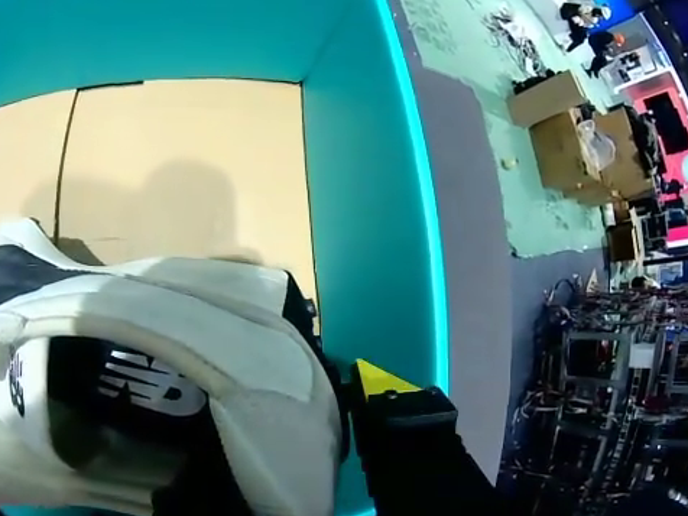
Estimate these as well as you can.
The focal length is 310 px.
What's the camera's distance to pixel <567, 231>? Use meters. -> 1.99 metres
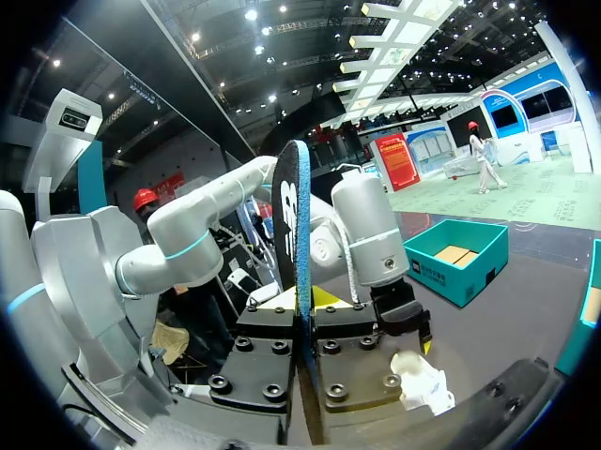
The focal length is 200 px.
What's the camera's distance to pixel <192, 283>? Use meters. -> 0.37 metres
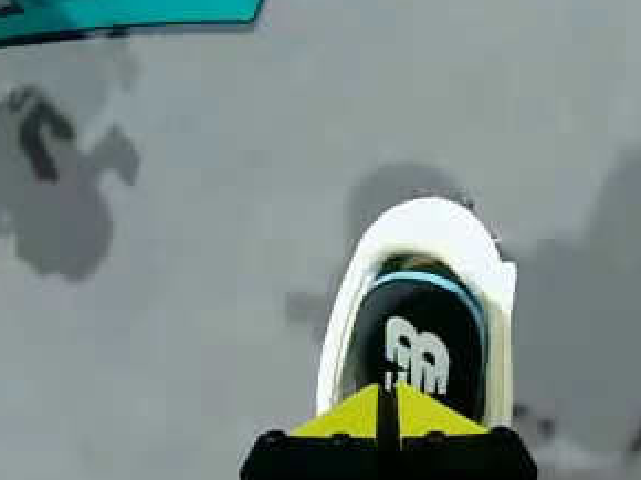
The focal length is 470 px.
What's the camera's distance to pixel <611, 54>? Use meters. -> 0.26 metres
